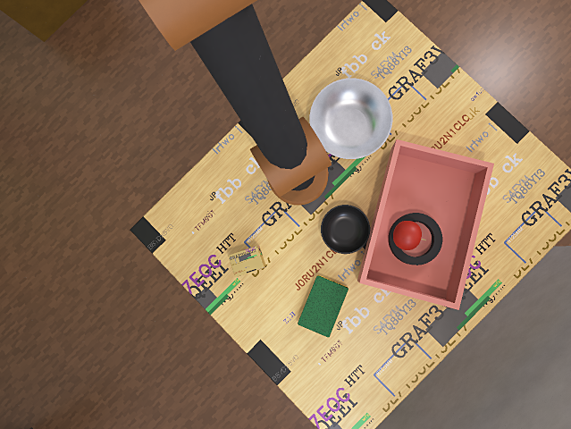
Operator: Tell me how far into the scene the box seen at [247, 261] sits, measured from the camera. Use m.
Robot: Around 0.955 metres.
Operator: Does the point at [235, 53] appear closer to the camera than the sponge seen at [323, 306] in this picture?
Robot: Yes.
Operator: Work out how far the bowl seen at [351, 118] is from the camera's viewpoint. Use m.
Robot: Around 0.991 metres.
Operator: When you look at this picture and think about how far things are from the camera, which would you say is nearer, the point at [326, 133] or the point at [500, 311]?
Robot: The point at [326, 133].
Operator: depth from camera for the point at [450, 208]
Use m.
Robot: Around 0.955 metres.
